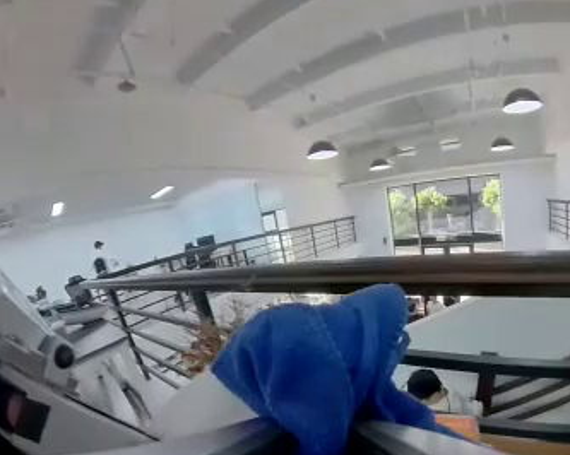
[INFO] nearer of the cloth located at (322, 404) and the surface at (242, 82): cloth located at (322, 404)
